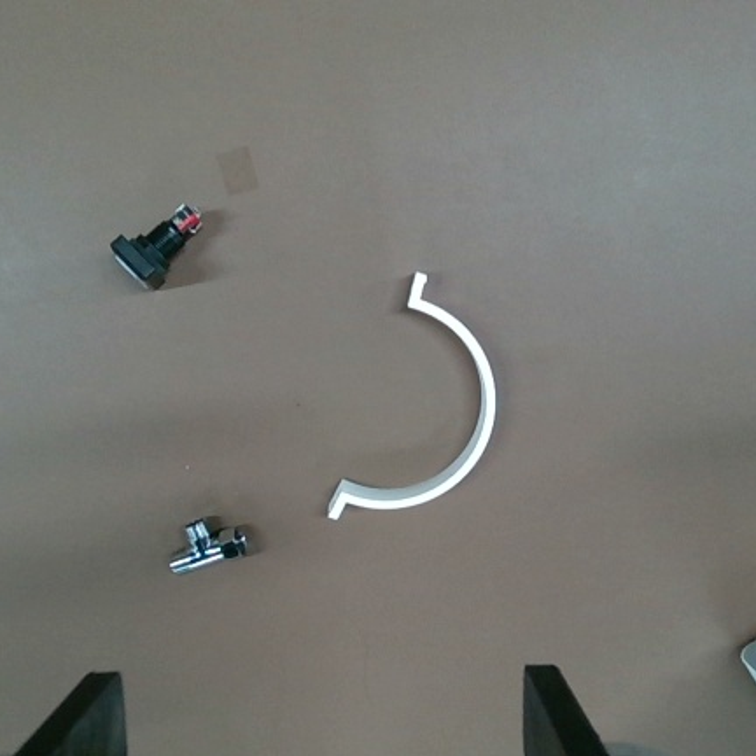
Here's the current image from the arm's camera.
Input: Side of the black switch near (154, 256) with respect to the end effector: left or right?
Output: left
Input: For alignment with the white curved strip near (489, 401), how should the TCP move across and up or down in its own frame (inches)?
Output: 3.9 in right / 2.0 in up
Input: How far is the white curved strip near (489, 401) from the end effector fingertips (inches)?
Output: 14.3 in
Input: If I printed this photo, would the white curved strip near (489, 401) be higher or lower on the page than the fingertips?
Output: higher
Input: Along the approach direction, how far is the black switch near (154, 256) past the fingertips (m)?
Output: 0.312 m
